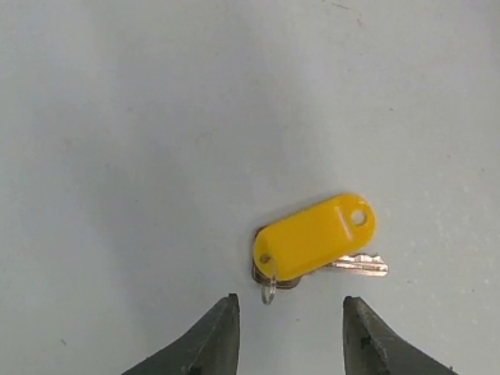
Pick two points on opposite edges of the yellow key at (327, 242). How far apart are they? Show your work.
True size ≈ 4.7 cm
Endpoints: (253, 260), (376, 231)
Apparent size = √((376 - 253)² + (260 - 231)²) = 126 px
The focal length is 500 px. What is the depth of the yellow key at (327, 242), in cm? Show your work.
Distance = focal length × true size / apparent size = 500 × 4.7 / 126 = 18.7 cm
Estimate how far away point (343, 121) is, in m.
0.188
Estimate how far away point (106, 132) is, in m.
0.183
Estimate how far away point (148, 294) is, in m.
0.186
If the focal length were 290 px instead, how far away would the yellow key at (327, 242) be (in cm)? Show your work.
Distance = focal length × true size / apparent size = 290 × 4.7 / 126 = 10.8 cm
